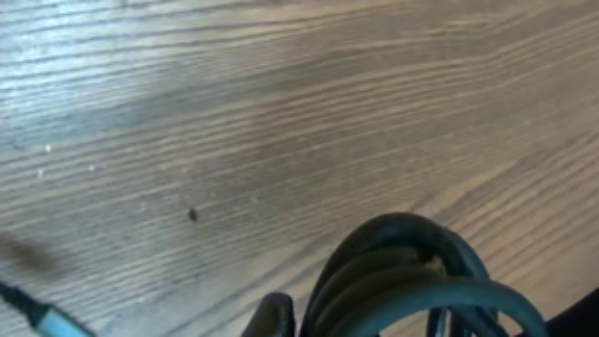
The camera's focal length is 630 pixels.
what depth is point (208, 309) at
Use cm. 30.8 centimeters from the camera.
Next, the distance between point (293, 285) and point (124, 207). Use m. That's roughly 0.098 meters.
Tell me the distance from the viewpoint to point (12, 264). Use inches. 10.4 inches, roughly.
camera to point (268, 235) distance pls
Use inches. Approximately 12.5 inches.
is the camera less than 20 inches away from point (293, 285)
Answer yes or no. Yes.
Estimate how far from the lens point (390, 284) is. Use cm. The depth is 9.6 centimeters.
